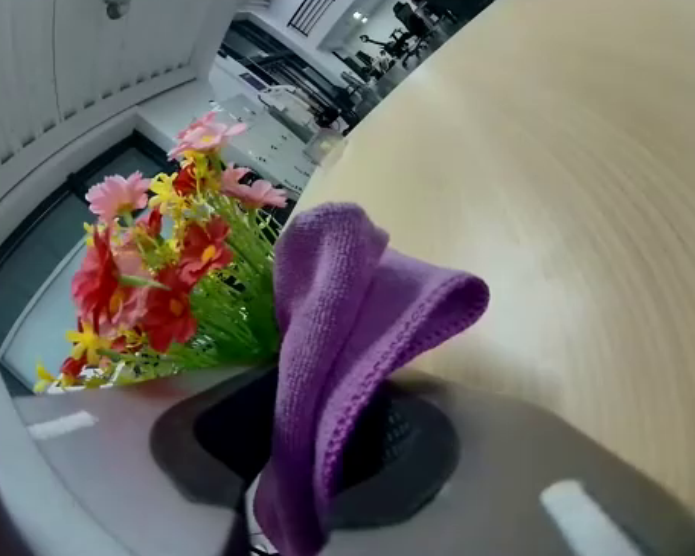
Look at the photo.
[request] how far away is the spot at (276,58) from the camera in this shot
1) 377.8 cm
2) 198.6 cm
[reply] 1
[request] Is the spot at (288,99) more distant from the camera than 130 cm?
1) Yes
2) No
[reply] 1
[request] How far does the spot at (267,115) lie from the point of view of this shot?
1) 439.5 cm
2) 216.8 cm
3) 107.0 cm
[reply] 2
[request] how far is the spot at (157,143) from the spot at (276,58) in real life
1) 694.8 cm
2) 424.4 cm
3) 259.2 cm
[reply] 2
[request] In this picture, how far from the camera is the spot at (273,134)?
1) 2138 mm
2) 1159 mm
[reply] 1
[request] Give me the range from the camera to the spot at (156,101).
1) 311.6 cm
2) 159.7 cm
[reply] 2
